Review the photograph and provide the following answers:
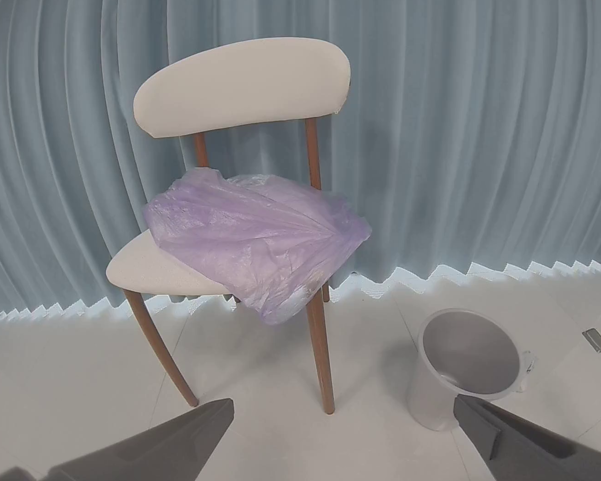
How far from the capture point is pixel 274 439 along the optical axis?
46.1 centimetres

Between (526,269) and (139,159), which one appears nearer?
(139,159)

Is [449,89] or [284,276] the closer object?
[284,276]

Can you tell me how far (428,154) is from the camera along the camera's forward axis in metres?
0.71

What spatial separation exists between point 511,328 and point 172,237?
1076mm

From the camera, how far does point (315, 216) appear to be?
1.224ft

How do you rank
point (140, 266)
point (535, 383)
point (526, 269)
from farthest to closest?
point (526, 269)
point (535, 383)
point (140, 266)

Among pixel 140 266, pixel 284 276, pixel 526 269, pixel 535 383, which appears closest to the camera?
pixel 284 276

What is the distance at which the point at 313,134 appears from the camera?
58.3 cm

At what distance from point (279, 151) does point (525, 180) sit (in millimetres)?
901

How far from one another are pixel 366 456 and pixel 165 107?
937 millimetres

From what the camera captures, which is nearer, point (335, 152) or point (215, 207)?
point (215, 207)

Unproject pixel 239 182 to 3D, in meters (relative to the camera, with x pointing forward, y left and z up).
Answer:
(0.515, 0.133, 0.126)

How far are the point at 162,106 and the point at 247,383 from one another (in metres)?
0.74

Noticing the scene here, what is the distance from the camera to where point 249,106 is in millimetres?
540

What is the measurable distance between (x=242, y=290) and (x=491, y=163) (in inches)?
35.66

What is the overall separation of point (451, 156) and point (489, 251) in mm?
471

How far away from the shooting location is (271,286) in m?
0.24

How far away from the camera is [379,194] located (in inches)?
30.10

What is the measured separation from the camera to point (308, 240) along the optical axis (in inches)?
11.93

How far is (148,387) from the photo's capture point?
0.59 metres

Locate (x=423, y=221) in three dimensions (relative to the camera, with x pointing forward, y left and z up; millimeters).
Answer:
(809, -450, 82)

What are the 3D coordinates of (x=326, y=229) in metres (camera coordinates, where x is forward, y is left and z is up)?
(0.331, -0.036, 0.016)
